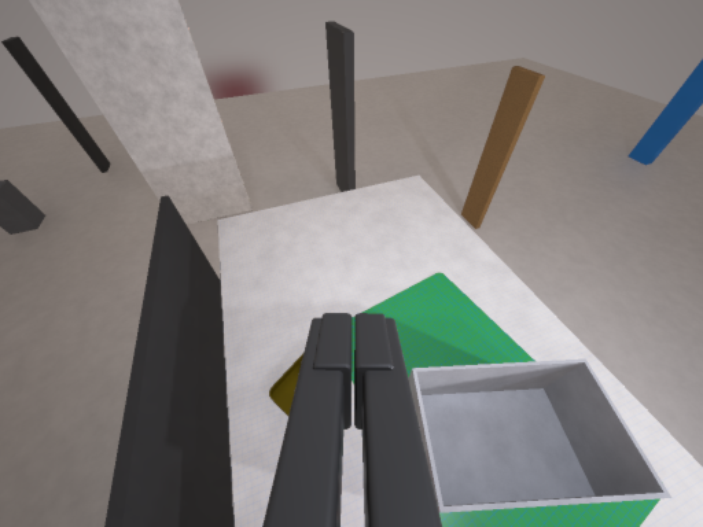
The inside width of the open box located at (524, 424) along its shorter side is 6 inches.
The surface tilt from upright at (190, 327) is 0°.
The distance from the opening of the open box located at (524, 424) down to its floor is 5 inches.
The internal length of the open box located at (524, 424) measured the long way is 10 inches.
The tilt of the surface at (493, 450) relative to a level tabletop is 0°.
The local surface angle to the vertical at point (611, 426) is 0°.
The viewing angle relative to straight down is 41°.
